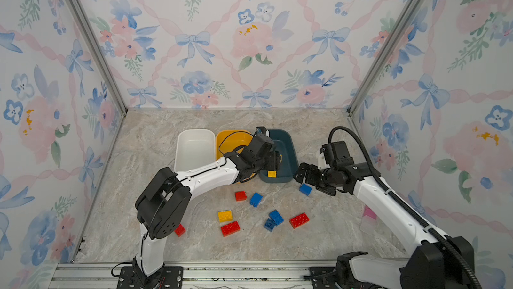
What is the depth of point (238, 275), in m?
0.771
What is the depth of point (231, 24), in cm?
93.1
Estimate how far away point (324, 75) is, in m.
1.118
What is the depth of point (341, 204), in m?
0.918
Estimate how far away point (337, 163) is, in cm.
65.4
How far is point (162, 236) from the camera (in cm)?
50.8
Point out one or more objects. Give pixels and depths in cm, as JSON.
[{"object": "yellow lego brick", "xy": [225, 216], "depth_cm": 88.2}, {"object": "long red lego", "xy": [227, 230], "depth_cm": 83.8}, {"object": "red lego brick", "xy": [303, 219], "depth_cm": 86.2}, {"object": "aluminium base rail", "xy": [248, 287], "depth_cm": 74.2}, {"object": "small red lego brick", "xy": [240, 196], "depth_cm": 93.7}, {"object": "small dark blue lego", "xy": [270, 225], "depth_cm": 85.2}]
